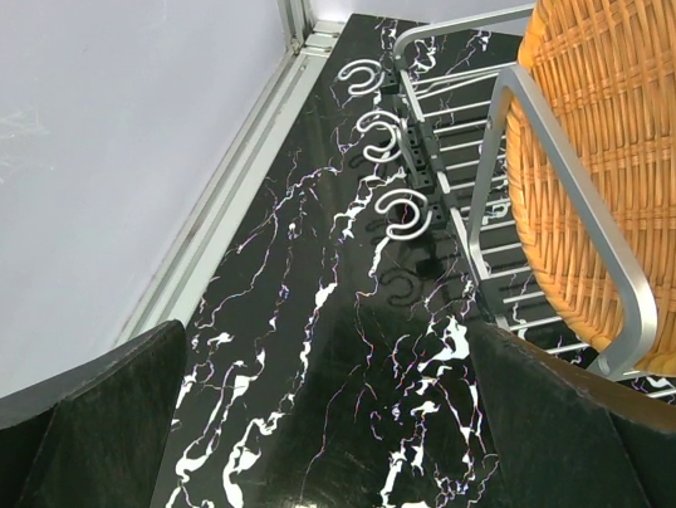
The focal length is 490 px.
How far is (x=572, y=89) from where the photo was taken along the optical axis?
226mm

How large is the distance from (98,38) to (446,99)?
0.358 m

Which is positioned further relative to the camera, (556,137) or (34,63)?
(34,63)

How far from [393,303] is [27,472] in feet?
1.266

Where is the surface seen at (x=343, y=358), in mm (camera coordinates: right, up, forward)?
(5, -91, 421)

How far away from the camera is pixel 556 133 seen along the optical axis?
211 millimetres

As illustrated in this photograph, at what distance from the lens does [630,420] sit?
2.90 inches

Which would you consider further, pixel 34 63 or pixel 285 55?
pixel 285 55

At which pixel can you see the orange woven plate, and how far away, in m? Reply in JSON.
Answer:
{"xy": [638, 132], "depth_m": 0.193}

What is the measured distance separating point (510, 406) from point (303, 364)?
12.60 inches

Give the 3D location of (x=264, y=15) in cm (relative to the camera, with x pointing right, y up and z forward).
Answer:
(-9.2, 29.7, 62.0)

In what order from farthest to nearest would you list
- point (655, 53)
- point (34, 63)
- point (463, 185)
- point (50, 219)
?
point (463, 185), point (50, 219), point (34, 63), point (655, 53)

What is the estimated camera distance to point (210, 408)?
41.1 cm

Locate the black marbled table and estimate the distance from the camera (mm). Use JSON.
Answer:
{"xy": [313, 384], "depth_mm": 413}

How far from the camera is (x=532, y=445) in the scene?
0.343 ft

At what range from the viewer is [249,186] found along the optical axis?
0.539 meters

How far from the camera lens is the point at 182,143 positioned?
0.527 meters

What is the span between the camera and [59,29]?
361 millimetres

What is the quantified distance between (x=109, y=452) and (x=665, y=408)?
103mm
